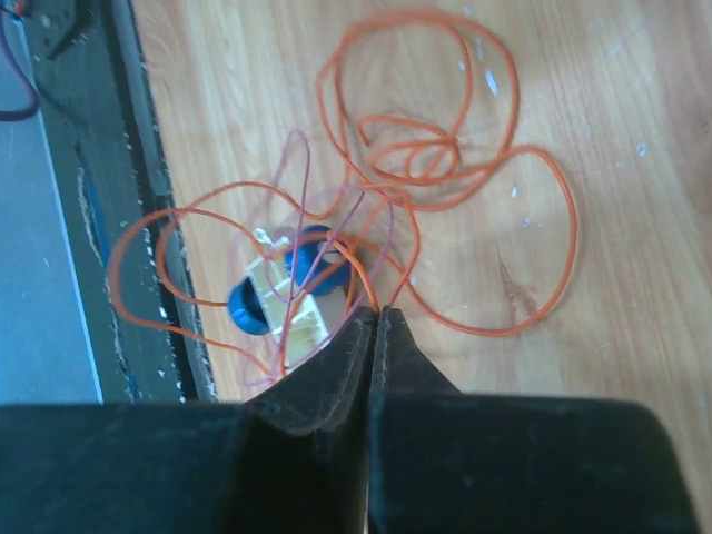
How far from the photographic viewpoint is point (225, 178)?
26.3 cm

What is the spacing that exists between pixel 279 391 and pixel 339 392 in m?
0.011

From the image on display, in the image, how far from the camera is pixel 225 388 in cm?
28.9

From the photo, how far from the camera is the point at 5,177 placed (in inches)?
19.00

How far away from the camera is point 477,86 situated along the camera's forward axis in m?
0.162

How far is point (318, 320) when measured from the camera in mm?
195

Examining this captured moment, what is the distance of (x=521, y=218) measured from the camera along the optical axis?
15.8 centimetres

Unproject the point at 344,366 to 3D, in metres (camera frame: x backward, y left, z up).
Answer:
(-0.097, 0.002, -0.020)

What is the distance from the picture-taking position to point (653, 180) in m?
0.130

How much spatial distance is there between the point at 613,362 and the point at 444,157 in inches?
3.56

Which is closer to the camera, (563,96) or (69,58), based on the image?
(563,96)

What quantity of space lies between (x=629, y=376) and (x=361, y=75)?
149mm

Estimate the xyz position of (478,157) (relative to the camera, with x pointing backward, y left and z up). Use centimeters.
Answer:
(-16.5, -4.3, 3.9)

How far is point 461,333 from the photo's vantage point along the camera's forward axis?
0.179 metres

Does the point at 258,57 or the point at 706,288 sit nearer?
the point at 706,288

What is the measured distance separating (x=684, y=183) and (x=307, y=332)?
0.467 ft

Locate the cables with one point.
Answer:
(415, 157)

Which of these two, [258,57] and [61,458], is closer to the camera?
[61,458]
